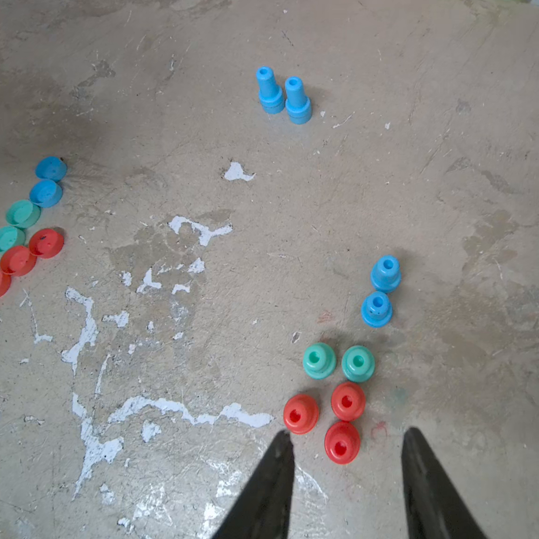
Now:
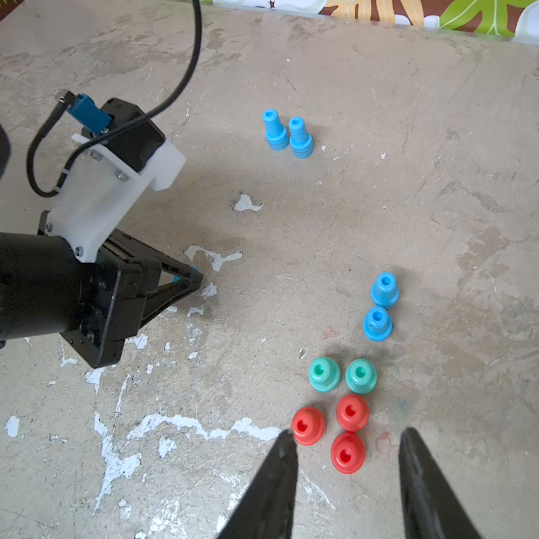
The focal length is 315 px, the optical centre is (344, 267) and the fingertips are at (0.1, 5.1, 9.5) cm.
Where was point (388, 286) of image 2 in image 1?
[390, 270]
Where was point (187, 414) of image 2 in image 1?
[173, 398]
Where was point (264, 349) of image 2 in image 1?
[255, 332]
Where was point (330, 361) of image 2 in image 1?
[325, 348]
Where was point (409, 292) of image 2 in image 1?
[411, 276]
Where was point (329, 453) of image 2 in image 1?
[322, 442]
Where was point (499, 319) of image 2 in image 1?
[504, 308]
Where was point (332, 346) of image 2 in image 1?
[328, 330]
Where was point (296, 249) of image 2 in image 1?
[291, 225]
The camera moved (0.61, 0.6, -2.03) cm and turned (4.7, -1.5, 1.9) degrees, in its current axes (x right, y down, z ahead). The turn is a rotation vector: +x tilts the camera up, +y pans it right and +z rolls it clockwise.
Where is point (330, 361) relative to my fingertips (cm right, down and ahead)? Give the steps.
Match in image 1: (325, 348)
Lens distortion: small
With the camera's turn undone = (325, 348) rotated by (-4.7, 1.5, -1.9) degrees = (336, 377)
Shift in y = 377 - 361 = 16 px
Pixels from centre = 377 - 267 = 110 px
Depth = (focal length · move down - pixels from centre · move ahead) / shift = (315 · 0.6 - 110 · (-2.03)) / 16 = (189 - (-223.3)) / 16 = 412.3 / 16 = 25.8 cm
Right of the camera ≈ -1.2 cm
Down from the camera ≈ 7.2 cm
From the fingertips = (right, down, depth) - fingertips = (-1.2, 7.2, 25.8) - (0.1, 5.1, 9.5) = (-1.3, 2.1, 16.3) cm
Between the fingers? no
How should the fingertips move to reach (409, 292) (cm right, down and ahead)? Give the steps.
Match in image 1: (411, 276)
Lens distortion: small
With the camera's turn undone = (411, 276) rotated by (-4.7, 1.5, -1.9) degrees = (421, 300)
Shift in x = 421 - 409 = 12 px
Pixels from centre = 421 - 344 = 77 px
Depth = (focal length · move right - pixels from centre · move ahead) / shift = (315 · 0.61 - 77 · (-2.03)) / 12 = (192.15 - (-156.31)) / 12 = 348.46 / 12 = 29.0 cm
Right of the camera = (x - centre x) · depth / focal length = (409 - 344) · 29.0 / 315 = 6.0 cm
Down from the camera = (y - centre y) · depth / focal length = (292 - 267) · 29.0 / 315 = 2.3 cm
From the fingertips = (right, down, depth) - fingertips = (6.0, 2.3, 29.0) - (0.1, 5.1, 9.5) = (5.9, -2.8, 19.5) cm
Between the fingers? no
